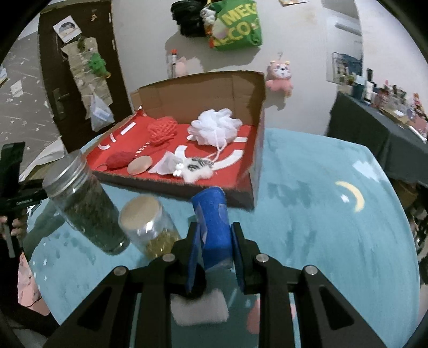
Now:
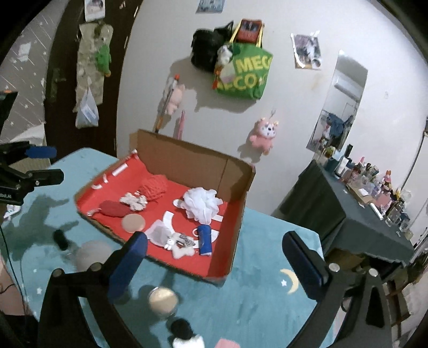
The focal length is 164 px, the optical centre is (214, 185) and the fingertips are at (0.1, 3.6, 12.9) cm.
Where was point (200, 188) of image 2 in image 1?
[210, 111]
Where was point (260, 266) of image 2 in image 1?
[305, 178]
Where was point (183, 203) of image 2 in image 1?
[190, 128]
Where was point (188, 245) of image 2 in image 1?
[204, 165]
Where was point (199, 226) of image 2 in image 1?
[218, 150]
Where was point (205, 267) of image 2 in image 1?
[227, 184]
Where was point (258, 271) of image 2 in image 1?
[305, 185]
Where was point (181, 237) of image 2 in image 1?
[193, 160]
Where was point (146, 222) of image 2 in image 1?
[154, 159]
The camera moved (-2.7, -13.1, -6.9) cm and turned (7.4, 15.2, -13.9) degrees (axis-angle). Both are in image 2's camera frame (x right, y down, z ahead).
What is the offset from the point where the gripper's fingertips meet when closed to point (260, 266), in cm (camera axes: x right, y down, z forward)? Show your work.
Match in image 1: (305, 178)
Lens distortion: too large to triangulate
Depth by eye ≈ 32.6 cm
Right of the camera ≈ 10.2 cm
Down from the camera ≈ 18.0 cm
Offset = (right, down, depth) − fingertips = (10.2, 18.0, 32.6) − (0.1, 3.6, 12.9) = (10.1, 14.4, 19.7) cm
Between the fingers? no
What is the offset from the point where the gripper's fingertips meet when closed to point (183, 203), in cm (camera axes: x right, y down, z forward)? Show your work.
Match in image 1: (190, 128)
Lens distortion: small
Corrected for the turn = (190, 128) rotated by (-7.4, -15.2, 13.9) degrees = (158, 138)
Parallax in y = 138 − 203 = -65 px
Pixels from centre = 138 − 185 = -47 px
Depth = (focal length × move down − pixels from centre × move ahead) / parallax = (164 × (-13.1) − (-47) × (-6.9)) / (-65) = (-2148.4 − 324.3) / (-65) = -2472.7 / (-65) = 38.0 cm
Right of the camera = (x − centre x) × depth / focal length = (183 − 214) × 38.0 / 164 = -7.2 cm
Down from the camera = (y − centre y) × depth / focal length = (203 − 185) × 38.0 / 164 = 4.2 cm
Offset = (right, down, depth) − fingertips = (-7.2, 4.2, 38.0) − (0.1, 3.6, 12.9) = (-7.3, 0.6, 25.1) cm
Between the fingers? no
